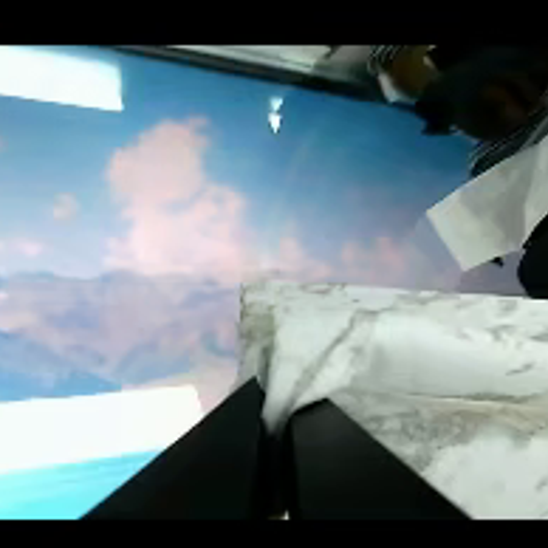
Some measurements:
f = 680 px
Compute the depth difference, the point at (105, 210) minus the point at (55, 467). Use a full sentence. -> The point at (105, 210) sits deeper in the scene than the point at (55, 467), by 18.7cm.
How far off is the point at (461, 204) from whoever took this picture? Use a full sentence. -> In camera coordinates, the point at (461, 204) has a depth of 104.8cm.
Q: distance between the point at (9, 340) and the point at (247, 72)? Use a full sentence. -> In the real scene, the point at (9, 340) and the point at (247, 72) are separated by 61.8cm, point to point.
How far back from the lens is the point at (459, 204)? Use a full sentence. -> Relative to the camera, the point at (459, 204) sits at a depth of 105.0cm.
